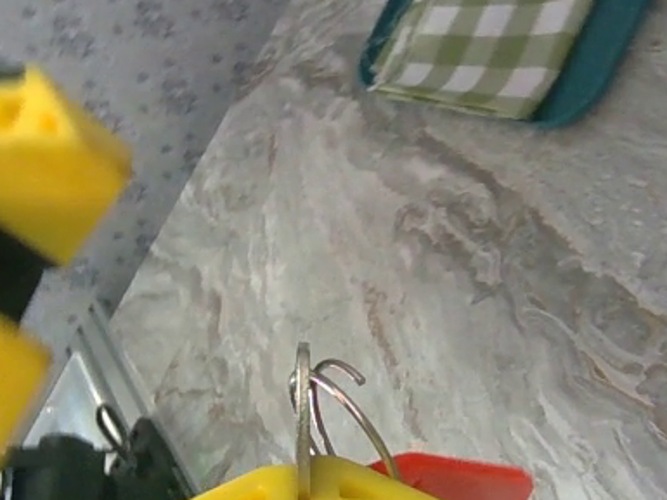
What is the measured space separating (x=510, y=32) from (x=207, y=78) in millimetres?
391

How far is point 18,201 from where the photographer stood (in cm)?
16.3

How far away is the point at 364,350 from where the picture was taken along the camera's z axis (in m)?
0.474

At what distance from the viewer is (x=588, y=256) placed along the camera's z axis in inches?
15.10

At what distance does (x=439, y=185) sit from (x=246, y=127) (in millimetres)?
271

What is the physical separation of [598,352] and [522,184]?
0.384 ft

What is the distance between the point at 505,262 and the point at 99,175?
1.032 feet

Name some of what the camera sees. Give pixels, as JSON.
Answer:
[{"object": "key", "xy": [302, 409]}, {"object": "thin wire keyring", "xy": [347, 402]}, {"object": "red tag", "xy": [453, 485]}]

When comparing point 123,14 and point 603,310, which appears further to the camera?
point 123,14

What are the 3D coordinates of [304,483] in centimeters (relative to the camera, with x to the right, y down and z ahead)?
(-0.4, 2.8, 8.0)

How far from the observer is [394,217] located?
49.7cm

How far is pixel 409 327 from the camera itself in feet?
1.488

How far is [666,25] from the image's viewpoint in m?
0.396

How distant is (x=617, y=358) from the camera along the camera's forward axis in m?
0.355

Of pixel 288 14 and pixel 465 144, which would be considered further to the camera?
pixel 288 14

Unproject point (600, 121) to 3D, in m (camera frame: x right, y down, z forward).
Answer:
(0.156, -0.076, 0.405)

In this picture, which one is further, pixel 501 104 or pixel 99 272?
pixel 99 272

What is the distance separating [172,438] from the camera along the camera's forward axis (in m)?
0.596
